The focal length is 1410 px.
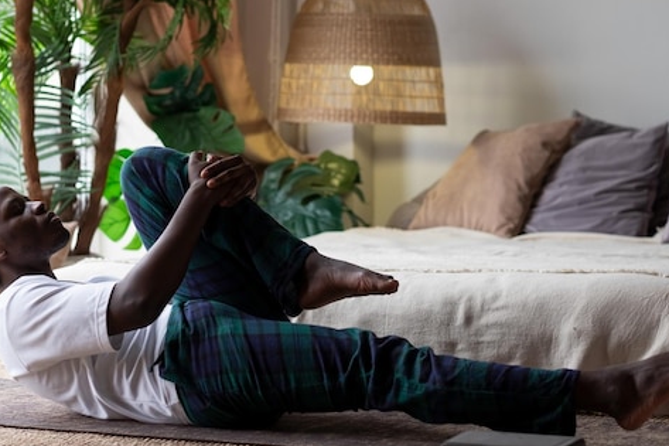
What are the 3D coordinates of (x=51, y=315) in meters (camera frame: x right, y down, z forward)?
(-0.52, 0.17, 2.61)

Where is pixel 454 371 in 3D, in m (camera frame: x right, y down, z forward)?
(0.21, 0.26, 2.49)

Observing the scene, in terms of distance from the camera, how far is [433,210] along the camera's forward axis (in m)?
5.11

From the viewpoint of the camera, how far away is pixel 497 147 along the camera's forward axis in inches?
202

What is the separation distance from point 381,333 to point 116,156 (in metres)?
2.23

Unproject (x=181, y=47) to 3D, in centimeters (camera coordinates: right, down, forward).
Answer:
(-57, -66, 531)

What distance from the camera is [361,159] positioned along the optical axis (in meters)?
5.83

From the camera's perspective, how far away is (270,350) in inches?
102

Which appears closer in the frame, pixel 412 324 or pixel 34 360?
pixel 34 360

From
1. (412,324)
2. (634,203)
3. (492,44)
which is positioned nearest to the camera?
(412,324)

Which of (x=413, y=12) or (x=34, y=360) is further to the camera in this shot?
(x=413, y=12)

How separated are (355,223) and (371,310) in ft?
7.58

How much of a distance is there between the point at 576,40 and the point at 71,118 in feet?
6.39

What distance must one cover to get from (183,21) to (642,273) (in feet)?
8.66

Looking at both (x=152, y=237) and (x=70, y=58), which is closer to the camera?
(x=152, y=237)

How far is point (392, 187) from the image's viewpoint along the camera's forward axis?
590 cm

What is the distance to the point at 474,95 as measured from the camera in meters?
5.69

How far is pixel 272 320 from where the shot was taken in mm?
2715

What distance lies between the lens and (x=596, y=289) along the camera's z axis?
305 centimetres

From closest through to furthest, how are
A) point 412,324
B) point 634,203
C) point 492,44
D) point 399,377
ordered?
point 399,377 → point 412,324 → point 634,203 → point 492,44

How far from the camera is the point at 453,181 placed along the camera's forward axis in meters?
5.14

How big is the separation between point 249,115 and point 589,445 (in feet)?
10.2

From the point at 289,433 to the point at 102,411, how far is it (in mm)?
413
